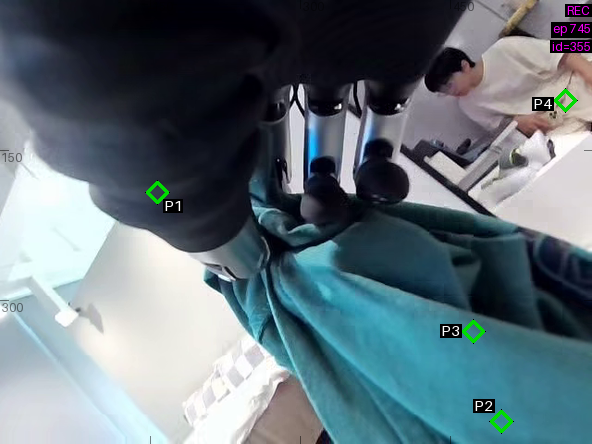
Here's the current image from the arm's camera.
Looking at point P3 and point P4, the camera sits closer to point P3.
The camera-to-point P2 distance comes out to 0.07 m.
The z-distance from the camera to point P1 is 0.06 m.
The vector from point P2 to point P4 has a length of 1.31 m.
